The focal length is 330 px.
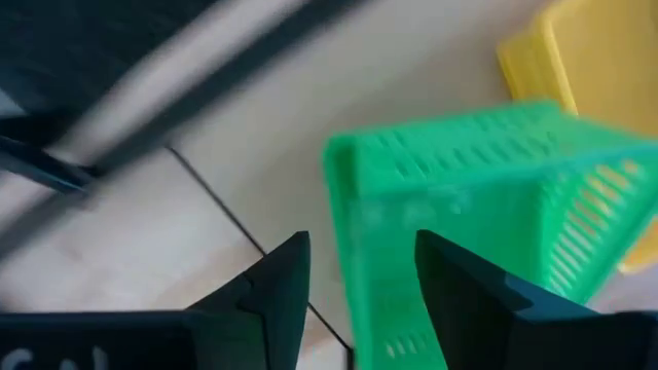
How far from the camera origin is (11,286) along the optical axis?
26.3cm

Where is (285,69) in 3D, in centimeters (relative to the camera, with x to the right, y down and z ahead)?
(-2.8, -7.1, 19.7)

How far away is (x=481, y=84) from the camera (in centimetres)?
21.5

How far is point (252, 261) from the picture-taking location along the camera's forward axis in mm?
278

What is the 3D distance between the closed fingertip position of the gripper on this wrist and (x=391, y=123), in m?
0.125

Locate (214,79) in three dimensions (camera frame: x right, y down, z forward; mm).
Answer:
(-74, -69, 208)

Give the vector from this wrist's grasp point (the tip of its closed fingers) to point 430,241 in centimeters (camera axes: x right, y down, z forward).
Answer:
(1.8, -0.4, -1.3)

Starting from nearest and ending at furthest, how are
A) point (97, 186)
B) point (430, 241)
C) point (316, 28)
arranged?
1. point (430, 241)
2. point (316, 28)
3. point (97, 186)

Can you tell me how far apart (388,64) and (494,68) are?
0.228 feet

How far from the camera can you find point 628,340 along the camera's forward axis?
0.038m

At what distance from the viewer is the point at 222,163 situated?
21.0 centimetres

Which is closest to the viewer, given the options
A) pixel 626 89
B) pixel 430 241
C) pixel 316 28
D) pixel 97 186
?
pixel 430 241

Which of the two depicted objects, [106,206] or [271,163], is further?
[106,206]

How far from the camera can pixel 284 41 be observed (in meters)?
0.203

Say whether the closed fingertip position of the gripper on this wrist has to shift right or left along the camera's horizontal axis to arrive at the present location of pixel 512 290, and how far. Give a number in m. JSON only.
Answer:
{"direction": "right", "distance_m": 0.026}

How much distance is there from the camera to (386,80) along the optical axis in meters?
0.206

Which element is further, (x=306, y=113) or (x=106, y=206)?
(x=106, y=206)

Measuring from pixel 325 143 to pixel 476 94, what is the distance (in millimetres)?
104

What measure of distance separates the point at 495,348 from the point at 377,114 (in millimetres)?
168

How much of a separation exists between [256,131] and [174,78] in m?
0.065

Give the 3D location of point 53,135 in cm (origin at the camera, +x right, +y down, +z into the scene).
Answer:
(-18.7, -3.6, 22.1)

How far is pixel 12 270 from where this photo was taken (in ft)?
0.849

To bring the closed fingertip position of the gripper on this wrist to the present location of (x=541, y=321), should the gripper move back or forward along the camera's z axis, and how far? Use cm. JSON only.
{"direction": "back", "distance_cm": 5.7}

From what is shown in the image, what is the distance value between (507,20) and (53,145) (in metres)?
0.305

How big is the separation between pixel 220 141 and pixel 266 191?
0.141 ft

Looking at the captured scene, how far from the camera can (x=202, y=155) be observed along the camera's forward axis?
0.677ft

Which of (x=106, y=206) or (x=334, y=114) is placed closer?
(x=334, y=114)
